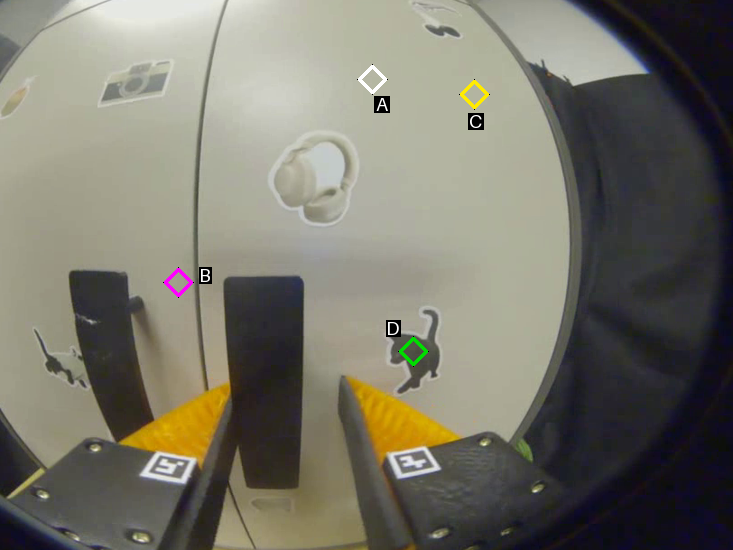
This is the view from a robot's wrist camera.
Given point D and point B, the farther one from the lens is point D.
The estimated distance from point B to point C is 9.2in.
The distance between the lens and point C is 6.3in.
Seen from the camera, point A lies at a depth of 5.4in.
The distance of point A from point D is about 7.1in.
